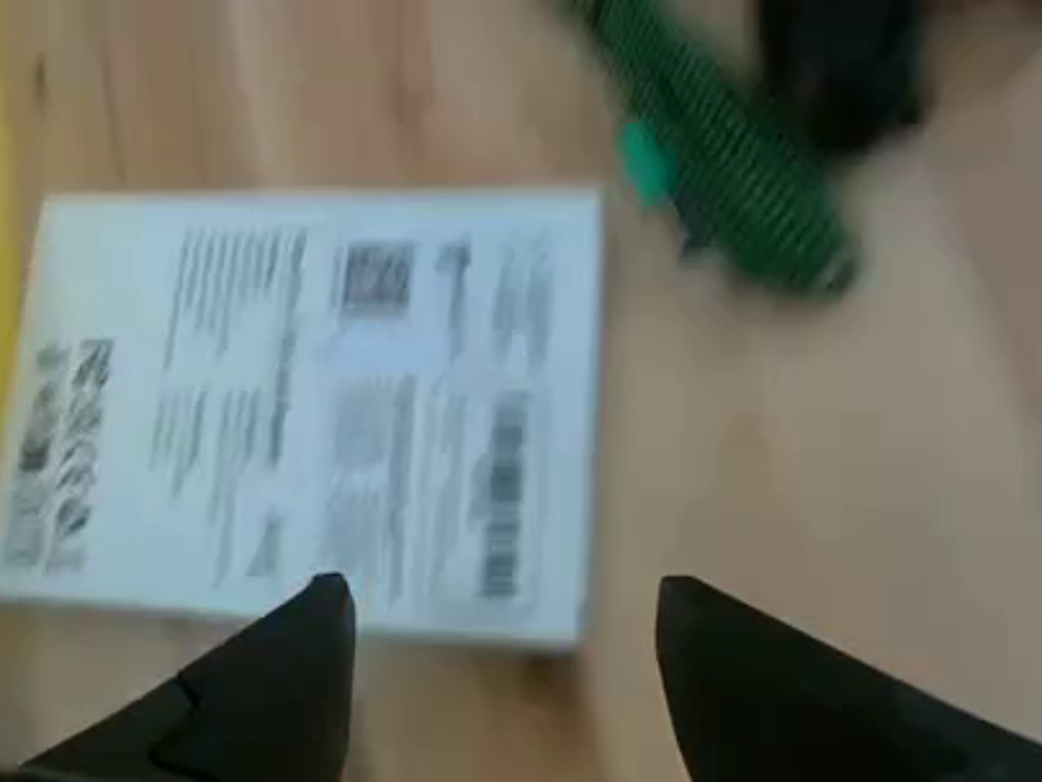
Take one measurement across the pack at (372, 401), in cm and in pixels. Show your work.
Physical size ≈ 11.4 cm
Endpoints: (17, 368), (596, 423)
Apparent size = sqrt((596 - 17)^2 + (423 - 368)^2) = 582 px
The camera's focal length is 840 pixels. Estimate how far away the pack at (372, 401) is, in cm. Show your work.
Distance = focal length * physical size / apparent size = 840 * 11.4 / 582 = 16.5 cm
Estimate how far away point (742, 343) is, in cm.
16.1
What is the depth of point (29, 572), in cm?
15.7
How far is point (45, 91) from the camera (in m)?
0.202
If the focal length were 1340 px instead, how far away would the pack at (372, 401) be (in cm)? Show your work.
Distance = focal length * physical size / apparent size = 1340 * 11.4 / 582 = 26.2 cm
